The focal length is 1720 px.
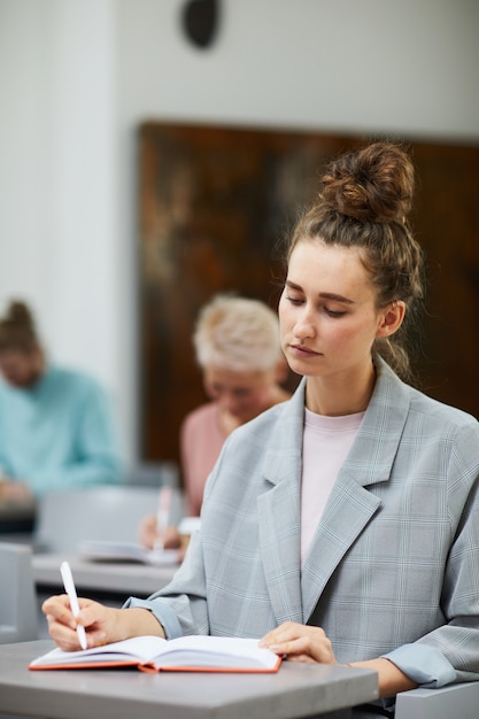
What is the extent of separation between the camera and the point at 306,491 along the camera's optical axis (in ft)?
9.52

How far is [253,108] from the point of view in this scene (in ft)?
32.3

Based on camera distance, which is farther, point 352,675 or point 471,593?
point 471,593

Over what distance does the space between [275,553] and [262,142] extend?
23.1ft

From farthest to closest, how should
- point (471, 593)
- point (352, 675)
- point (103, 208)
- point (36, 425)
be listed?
point (103, 208), point (36, 425), point (471, 593), point (352, 675)

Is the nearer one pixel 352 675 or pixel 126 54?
pixel 352 675

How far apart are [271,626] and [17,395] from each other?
507 centimetres

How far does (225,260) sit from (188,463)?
4.22 metres

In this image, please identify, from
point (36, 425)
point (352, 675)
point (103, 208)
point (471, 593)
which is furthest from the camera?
point (103, 208)

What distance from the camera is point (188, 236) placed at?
9.50 m

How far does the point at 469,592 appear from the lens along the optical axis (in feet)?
8.68

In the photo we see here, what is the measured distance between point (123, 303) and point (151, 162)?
79cm

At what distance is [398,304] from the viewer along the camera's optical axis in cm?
285

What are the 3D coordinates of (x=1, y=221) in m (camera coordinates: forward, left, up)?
(9.63, 1.33, 0.77)

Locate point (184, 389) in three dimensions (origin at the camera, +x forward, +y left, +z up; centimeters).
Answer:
(937, 30, -17)

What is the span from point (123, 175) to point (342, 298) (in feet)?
22.5

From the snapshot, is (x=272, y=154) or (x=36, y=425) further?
(x=272, y=154)

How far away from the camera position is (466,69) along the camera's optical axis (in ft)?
34.6

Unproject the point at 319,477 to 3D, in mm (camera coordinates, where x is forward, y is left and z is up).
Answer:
(2904, -136, -199)

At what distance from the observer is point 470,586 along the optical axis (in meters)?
2.64

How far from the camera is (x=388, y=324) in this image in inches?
113

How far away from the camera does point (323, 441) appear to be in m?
2.94

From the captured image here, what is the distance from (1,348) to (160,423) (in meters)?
2.03
